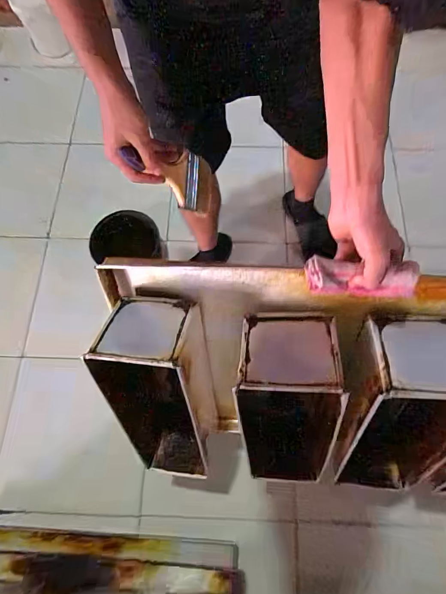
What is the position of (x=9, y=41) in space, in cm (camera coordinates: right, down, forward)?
(-95.8, -114.7, 153.2)

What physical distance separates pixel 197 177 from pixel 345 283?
1.073 feet

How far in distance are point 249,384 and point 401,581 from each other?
106.9 cm

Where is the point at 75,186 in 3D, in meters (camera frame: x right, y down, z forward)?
(-0.557, -0.416, 1.286)

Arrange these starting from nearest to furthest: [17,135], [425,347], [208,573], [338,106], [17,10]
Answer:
[338,106]
[425,347]
[208,573]
[17,10]
[17,135]

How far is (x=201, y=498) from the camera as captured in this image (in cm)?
90.4

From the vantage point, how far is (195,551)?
2.571ft

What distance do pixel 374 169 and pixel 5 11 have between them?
6.030 feet

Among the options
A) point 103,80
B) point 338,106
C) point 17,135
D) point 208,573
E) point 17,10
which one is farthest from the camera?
point 17,135

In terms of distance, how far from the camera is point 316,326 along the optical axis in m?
0.711

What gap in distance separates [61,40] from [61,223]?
811mm

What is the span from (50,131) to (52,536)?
164.5 centimetres

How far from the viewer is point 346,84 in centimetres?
36.6

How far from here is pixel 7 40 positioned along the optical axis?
1.528m

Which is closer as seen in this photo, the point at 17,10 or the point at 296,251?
the point at 296,251

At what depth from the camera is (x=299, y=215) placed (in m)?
1.100

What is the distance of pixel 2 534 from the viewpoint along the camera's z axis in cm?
93.3

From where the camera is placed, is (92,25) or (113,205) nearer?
(92,25)

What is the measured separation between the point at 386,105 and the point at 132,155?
0.319 metres

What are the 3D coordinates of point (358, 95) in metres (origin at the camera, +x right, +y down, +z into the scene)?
(0.144, -0.214, 0.363)

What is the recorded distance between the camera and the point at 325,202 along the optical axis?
1.058 metres

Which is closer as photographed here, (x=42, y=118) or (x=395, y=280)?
(x=395, y=280)

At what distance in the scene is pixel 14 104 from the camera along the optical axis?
155.0 centimetres
